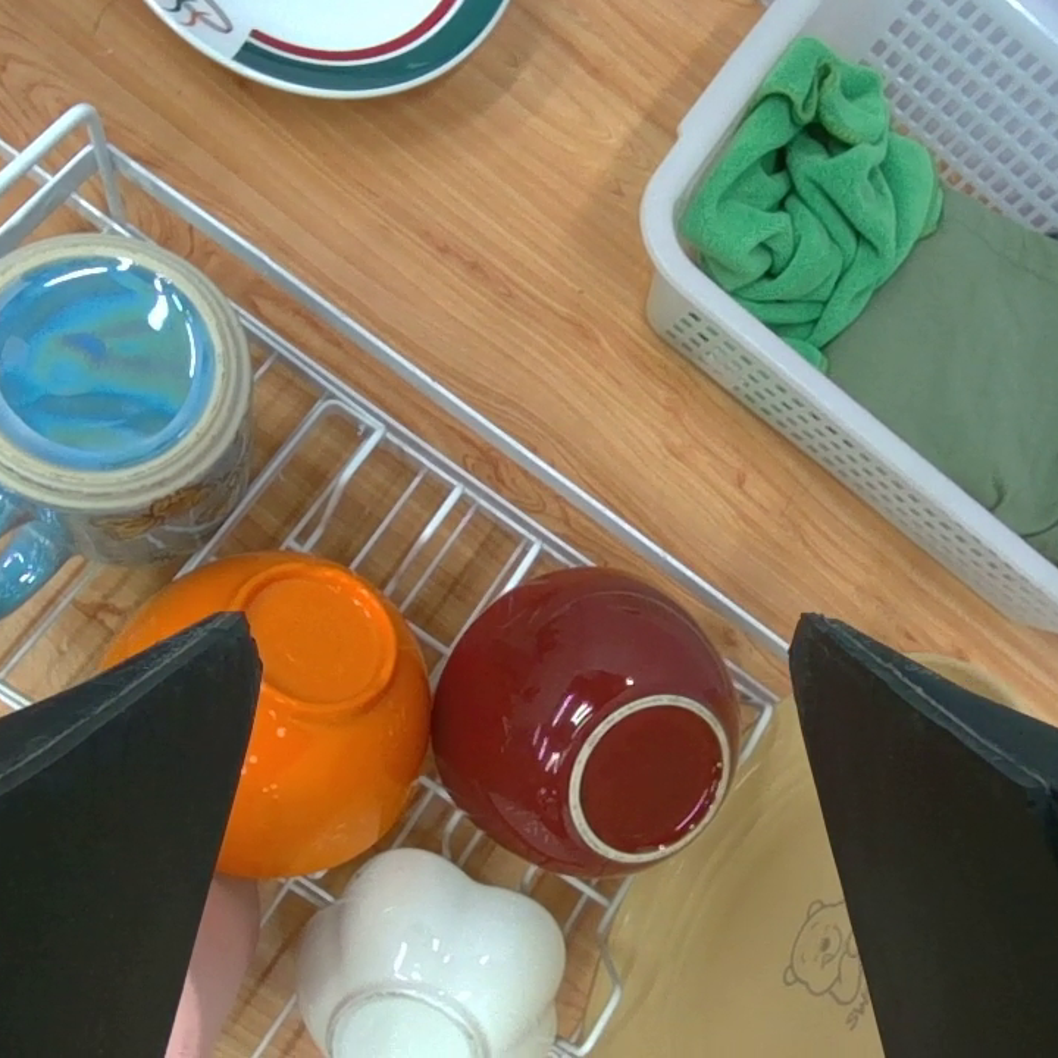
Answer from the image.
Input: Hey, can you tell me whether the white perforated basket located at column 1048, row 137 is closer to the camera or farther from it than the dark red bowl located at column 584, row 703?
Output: farther
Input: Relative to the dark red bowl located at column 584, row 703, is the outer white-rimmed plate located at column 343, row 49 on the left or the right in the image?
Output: left
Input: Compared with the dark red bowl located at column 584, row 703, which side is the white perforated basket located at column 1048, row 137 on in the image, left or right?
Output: right
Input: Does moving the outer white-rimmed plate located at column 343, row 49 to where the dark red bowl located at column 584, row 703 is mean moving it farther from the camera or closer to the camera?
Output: closer
